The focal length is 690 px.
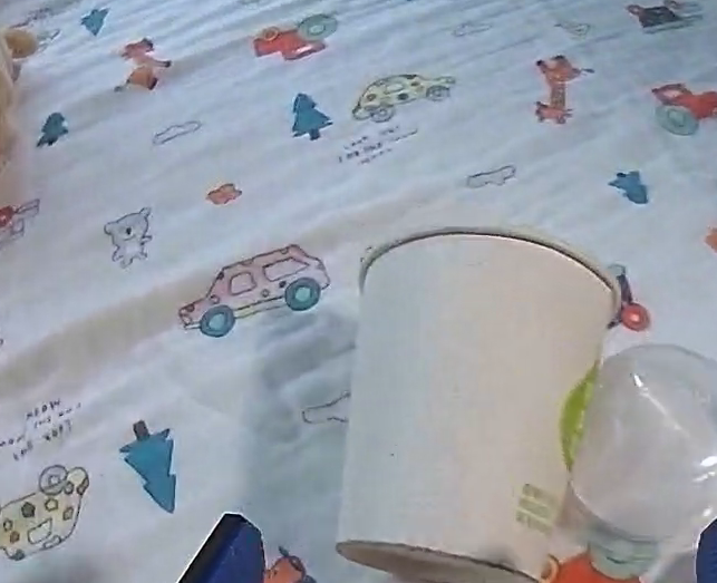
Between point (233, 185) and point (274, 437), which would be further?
point (233, 185)

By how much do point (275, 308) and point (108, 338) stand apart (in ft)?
0.207

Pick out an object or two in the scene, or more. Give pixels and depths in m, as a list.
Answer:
- white paper cup (468,406): 0.158 m

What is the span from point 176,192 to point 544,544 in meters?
0.202

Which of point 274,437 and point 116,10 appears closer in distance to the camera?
point 274,437

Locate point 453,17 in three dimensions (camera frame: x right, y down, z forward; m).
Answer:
(0.046, -0.147, 0.345)

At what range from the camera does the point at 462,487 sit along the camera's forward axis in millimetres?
149

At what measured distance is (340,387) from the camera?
224 millimetres

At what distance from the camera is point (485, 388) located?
160 millimetres

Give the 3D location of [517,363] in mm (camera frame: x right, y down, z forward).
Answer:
(38, 17, 162)

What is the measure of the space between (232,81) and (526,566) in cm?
25.9

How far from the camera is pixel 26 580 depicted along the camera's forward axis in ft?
0.619

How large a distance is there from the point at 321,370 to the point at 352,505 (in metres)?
0.073

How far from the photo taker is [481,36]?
334 mm

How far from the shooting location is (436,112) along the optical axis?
0.299 meters

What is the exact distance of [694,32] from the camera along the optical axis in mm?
340

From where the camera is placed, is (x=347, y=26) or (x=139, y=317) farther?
(x=347, y=26)

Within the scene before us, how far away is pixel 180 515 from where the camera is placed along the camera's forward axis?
20.1cm
